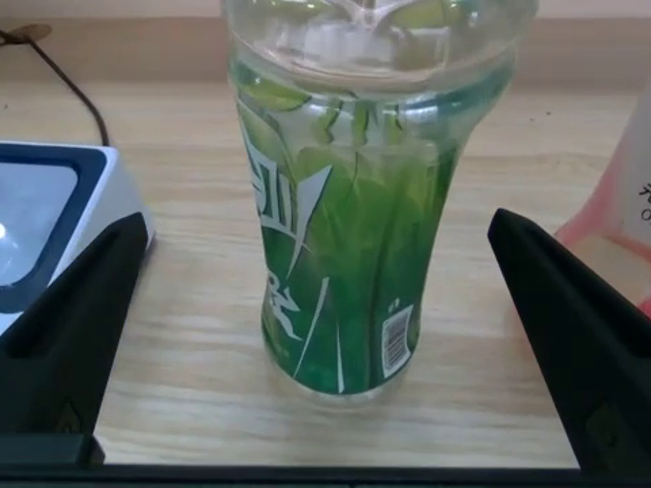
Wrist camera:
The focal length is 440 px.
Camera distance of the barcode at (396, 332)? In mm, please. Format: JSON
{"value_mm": 170}

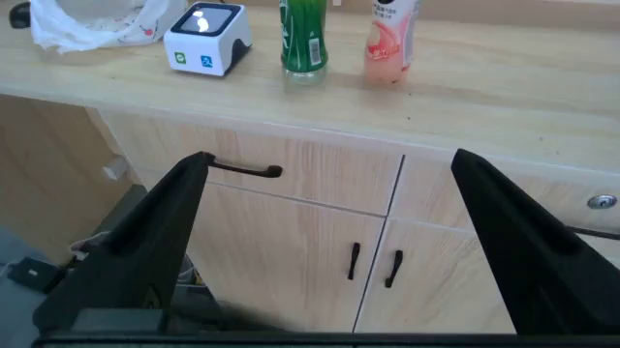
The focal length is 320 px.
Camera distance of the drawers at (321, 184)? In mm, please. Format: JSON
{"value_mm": 471}

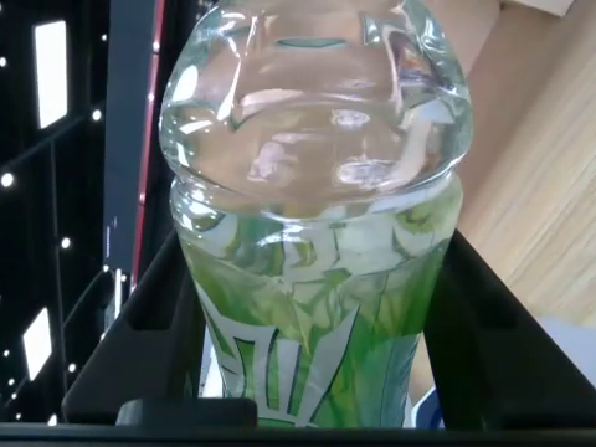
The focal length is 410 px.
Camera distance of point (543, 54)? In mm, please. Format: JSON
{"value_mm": 338}

